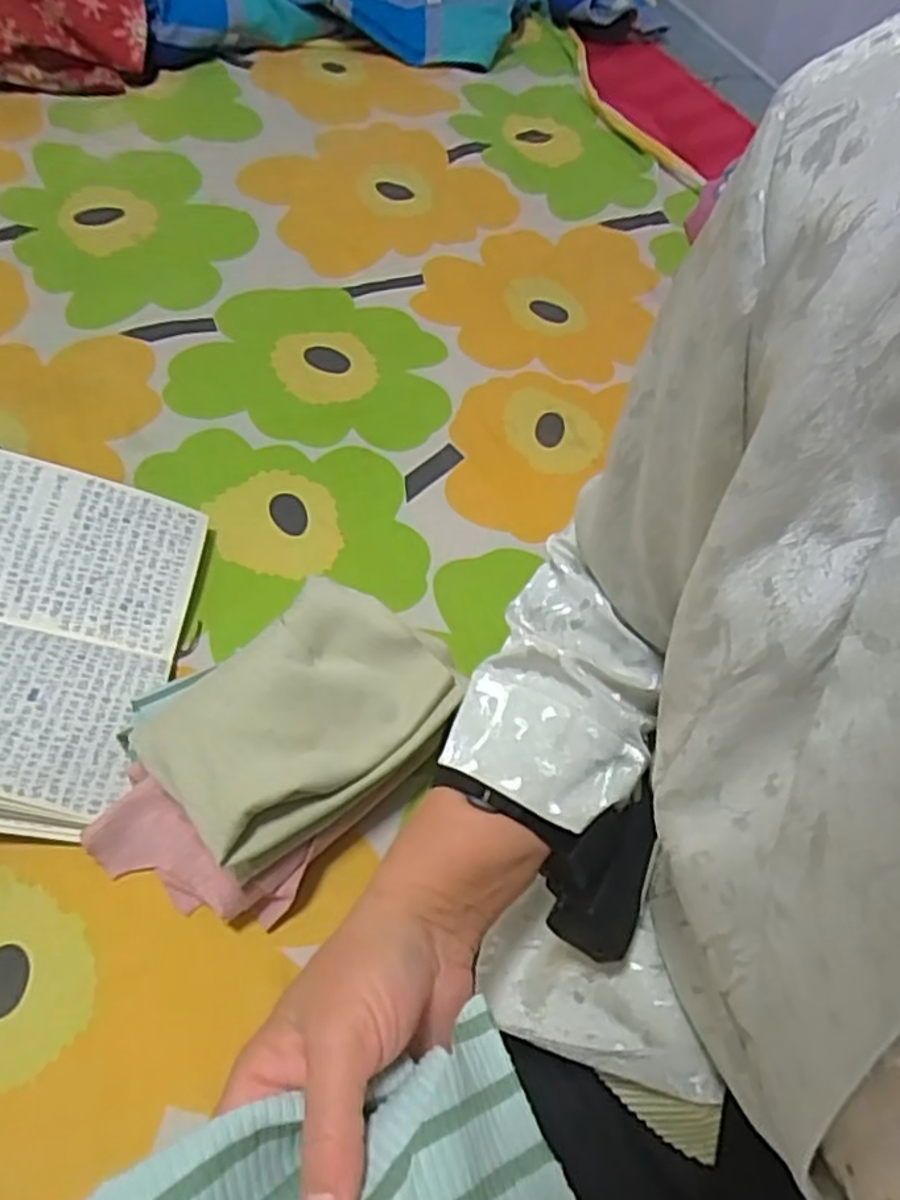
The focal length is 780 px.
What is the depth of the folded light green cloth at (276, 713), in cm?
53.2
